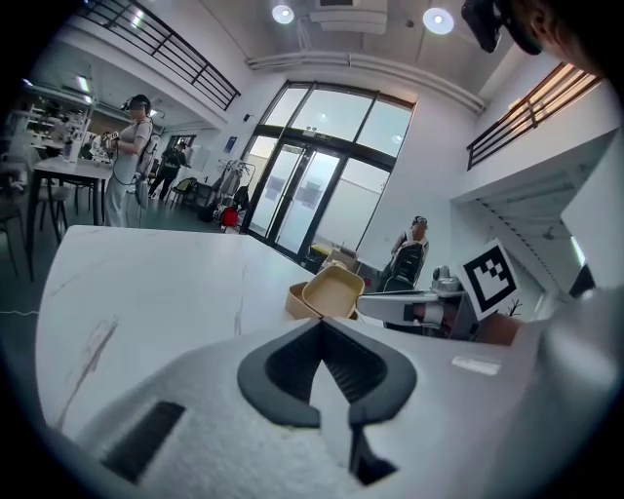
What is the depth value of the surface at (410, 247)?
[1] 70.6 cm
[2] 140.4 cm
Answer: 2
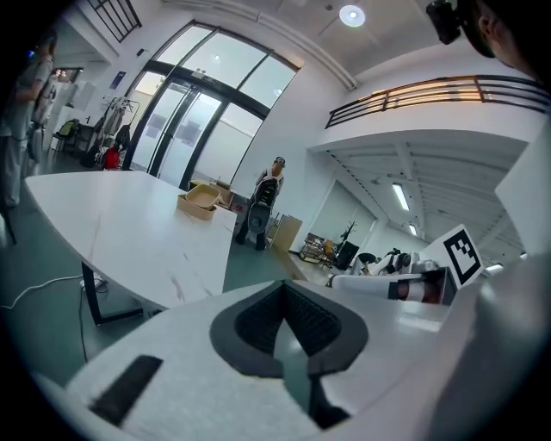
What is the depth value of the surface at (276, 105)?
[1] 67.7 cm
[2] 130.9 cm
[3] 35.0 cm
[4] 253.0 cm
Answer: 4
